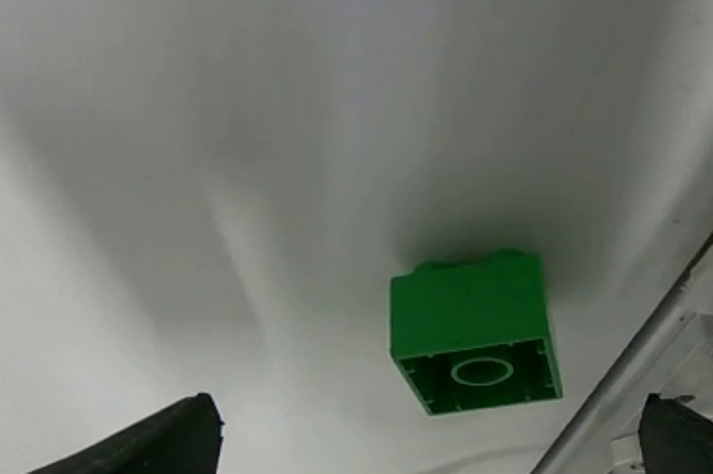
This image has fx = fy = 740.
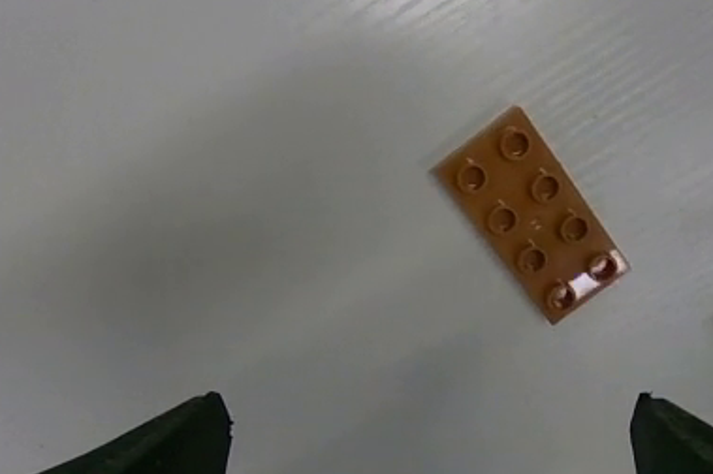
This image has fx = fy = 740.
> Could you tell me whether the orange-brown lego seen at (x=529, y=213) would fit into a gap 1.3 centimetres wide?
Nope
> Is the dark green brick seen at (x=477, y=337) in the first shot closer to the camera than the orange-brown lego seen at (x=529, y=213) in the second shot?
Yep
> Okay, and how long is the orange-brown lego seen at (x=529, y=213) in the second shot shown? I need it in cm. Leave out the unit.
6.3
